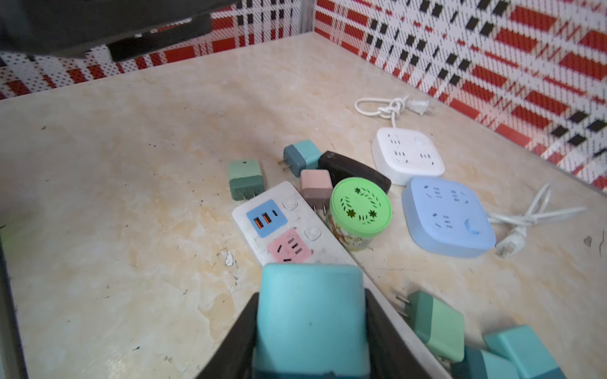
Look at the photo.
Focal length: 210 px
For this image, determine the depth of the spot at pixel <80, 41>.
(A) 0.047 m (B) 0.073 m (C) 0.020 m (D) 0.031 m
B
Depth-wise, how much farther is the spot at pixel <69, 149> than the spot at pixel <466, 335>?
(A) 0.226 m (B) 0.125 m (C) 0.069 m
C
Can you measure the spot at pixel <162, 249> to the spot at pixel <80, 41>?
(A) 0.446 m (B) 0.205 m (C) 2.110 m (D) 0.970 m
B
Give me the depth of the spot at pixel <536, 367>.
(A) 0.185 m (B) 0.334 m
A
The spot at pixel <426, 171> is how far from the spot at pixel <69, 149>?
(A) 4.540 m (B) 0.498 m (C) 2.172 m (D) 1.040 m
B
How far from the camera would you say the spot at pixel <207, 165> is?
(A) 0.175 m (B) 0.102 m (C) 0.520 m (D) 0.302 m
D
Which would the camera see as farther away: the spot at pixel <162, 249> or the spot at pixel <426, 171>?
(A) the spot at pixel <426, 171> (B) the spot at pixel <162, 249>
A
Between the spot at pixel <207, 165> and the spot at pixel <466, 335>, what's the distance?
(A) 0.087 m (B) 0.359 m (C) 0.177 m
B
